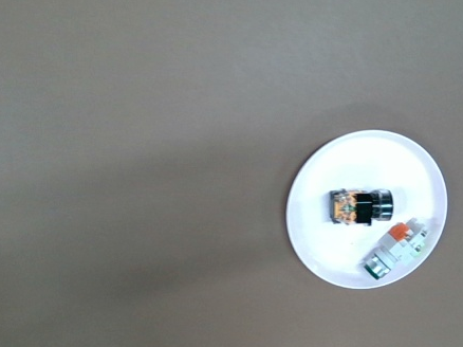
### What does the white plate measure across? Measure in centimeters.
18.8

